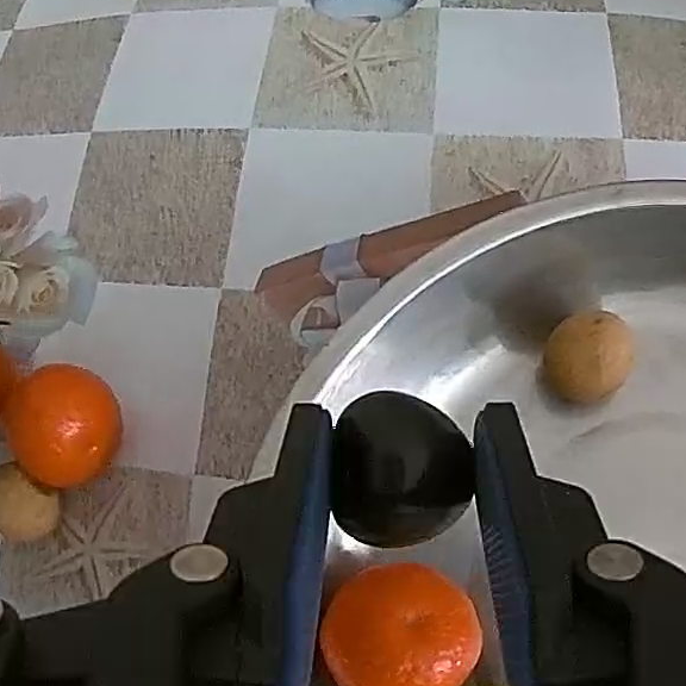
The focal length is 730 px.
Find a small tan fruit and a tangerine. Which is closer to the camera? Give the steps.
Small tan fruit: pixel (592, 347), depth ≈ 19.1 cm
Tangerine: pixel (400, 637), depth ≈ 15.2 cm
Comparison: 15.2 < 19.1
Closer: tangerine
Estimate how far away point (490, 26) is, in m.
0.271
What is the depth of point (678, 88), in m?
0.251
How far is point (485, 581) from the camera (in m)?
0.185
